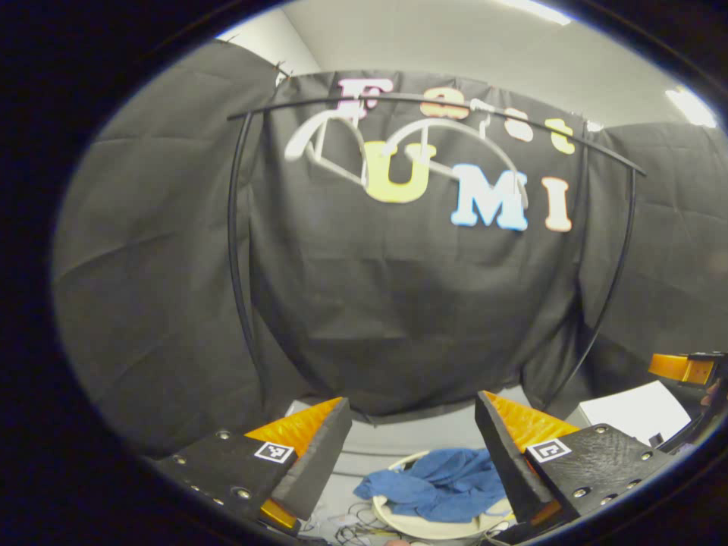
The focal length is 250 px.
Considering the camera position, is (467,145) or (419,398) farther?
(419,398)

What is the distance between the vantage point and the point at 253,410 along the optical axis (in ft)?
2.837

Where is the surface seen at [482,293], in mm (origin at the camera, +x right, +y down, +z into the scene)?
(513, 99, 958)

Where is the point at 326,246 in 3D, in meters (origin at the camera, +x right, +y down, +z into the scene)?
(-0.155, -0.120, 0.975)

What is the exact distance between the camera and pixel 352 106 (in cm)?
90.7

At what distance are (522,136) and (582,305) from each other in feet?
3.541

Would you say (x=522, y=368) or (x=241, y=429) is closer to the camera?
(x=241, y=429)

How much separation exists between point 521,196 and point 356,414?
4.876ft

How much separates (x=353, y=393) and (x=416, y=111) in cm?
162.3

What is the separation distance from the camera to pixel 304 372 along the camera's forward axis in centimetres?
115.3

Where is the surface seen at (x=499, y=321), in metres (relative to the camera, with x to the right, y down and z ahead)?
(0.638, 0.268, 1.001)

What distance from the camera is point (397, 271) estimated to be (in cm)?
97.6

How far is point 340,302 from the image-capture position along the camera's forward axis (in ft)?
3.298

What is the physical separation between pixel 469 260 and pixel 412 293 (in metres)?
0.289

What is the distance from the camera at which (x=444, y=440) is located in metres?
0.867

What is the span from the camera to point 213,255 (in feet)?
2.618

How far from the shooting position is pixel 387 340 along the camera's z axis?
1.025 meters

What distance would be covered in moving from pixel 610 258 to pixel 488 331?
76.4 cm

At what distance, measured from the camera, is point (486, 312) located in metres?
0.984

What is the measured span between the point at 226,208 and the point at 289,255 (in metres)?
0.357
